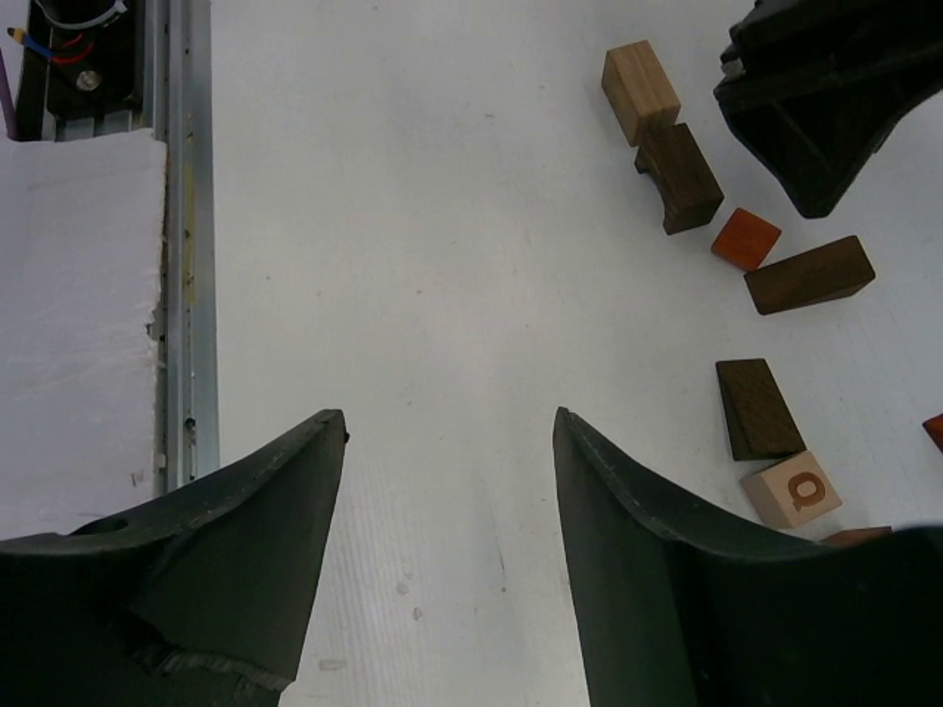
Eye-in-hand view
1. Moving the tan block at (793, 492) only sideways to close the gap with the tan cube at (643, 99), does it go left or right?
Left.
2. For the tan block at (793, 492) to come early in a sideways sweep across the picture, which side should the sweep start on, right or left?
Right.
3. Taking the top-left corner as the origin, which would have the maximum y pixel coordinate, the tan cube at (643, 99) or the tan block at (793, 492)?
The tan block.
